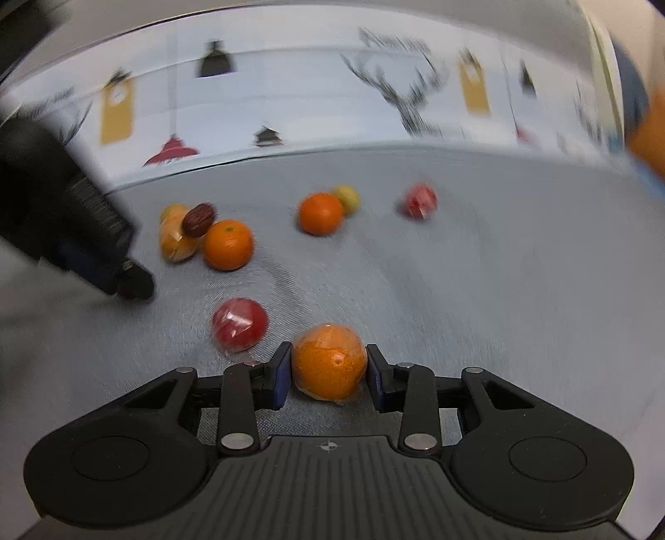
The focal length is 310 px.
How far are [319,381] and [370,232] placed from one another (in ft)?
0.51

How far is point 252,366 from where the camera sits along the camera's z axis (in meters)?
0.10

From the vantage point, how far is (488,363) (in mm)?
156

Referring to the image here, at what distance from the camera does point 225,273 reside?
21.2 centimetres

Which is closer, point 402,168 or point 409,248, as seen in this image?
point 409,248

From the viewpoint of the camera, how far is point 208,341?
17.0 centimetres

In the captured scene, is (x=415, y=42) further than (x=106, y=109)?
Yes

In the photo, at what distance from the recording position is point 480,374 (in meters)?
0.09

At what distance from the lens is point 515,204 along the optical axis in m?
0.29

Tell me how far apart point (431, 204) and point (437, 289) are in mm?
98

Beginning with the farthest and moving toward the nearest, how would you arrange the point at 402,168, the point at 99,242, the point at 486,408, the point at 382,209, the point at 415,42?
the point at 415,42 > the point at 402,168 > the point at 382,209 > the point at 99,242 > the point at 486,408

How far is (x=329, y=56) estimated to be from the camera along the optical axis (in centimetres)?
39.7

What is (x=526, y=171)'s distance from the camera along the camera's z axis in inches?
14.50

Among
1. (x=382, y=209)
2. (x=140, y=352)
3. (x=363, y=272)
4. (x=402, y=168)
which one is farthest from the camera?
(x=402, y=168)

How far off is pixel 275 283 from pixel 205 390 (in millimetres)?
126

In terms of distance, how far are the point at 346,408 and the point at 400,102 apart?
1.544 feet

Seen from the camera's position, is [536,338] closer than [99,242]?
No

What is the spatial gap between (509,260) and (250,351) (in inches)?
8.11

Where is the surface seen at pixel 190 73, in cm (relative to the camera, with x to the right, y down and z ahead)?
(-21.2, -31.1, 36.1)

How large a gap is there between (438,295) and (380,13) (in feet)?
1.61

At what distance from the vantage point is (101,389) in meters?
0.14

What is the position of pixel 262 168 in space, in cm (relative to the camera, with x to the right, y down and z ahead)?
(-7.7, -12.4, 33.0)

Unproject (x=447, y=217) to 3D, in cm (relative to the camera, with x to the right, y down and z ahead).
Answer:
(10.7, -5.5, 26.5)
